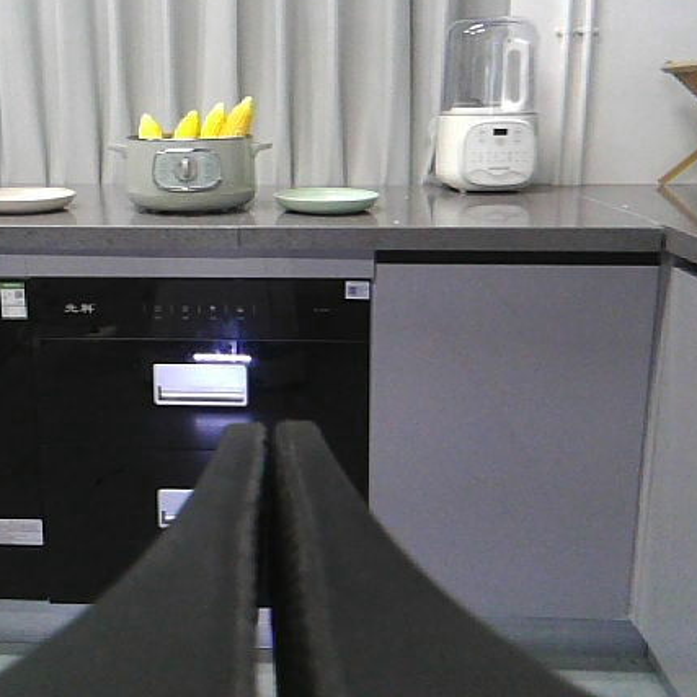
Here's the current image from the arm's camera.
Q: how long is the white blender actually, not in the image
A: 0.37 m end to end.
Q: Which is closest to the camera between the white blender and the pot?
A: I'd say the pot.
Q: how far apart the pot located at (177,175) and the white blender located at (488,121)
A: I'd say 0.71 m.
